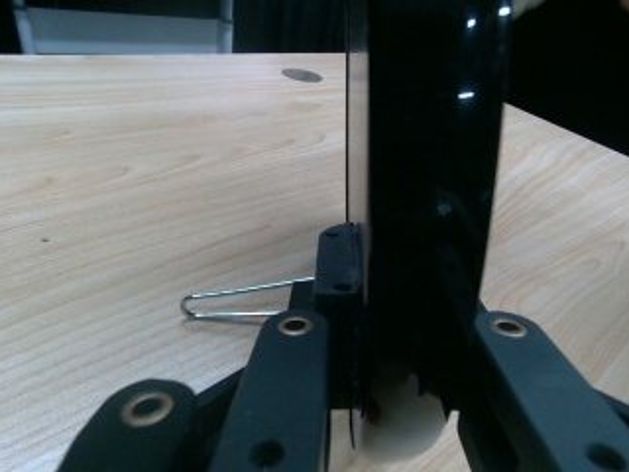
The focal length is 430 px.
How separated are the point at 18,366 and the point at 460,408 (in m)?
0.160

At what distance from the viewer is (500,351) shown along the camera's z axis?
0.222ft

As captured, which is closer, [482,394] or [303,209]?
[482,394]

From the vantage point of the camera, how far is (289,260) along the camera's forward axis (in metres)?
0.233

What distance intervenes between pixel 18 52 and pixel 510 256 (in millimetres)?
1760

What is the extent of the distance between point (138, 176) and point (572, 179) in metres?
0.379

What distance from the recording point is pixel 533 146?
17.80 inches

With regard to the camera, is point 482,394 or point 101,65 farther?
point 101,65

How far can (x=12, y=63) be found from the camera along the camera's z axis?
1.265 ft

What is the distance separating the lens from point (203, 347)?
180 millimetres

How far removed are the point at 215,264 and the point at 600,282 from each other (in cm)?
23.9

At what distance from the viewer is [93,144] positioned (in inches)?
11.72

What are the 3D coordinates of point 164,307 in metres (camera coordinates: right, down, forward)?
(-0.067, 0.032, 0.193)

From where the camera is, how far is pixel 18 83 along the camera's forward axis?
1.167 feet

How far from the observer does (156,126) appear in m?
0.335

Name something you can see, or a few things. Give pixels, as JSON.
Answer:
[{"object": "wire clip", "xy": [232, 297]}]

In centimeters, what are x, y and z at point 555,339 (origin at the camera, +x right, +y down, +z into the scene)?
(12.6, 5.4, 21.6)

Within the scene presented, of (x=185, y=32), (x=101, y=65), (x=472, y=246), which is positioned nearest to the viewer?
(x=472, y=246)
